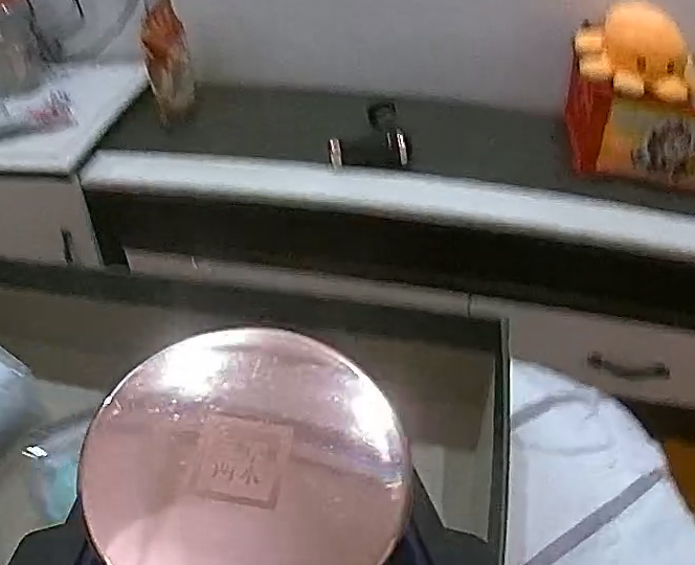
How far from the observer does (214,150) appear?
103.6 cm

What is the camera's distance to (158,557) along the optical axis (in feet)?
0.248

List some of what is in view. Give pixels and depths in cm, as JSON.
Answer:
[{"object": "rose-gold tin", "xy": [247, 479], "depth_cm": 8.4}]

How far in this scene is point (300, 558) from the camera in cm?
7.8

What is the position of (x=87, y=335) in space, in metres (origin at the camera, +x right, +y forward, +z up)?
(-0.119, 0.280, -0.024)

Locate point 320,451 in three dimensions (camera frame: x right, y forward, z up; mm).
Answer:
(-3, 88, -23)

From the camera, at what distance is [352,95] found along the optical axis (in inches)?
46.63

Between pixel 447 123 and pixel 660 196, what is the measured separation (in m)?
0.390

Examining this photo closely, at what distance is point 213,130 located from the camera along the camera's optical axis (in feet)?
3.551

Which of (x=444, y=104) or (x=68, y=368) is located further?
(x=444, y=104)

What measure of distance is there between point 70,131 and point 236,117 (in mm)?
294

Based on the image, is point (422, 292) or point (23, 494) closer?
point (23, 494)

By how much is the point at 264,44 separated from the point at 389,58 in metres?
0.239

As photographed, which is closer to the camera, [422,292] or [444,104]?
[422,292]

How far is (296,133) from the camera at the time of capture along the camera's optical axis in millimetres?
1072

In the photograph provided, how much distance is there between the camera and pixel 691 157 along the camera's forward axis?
94.6 cm

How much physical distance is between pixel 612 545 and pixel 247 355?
0.653ft

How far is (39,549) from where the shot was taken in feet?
0.264
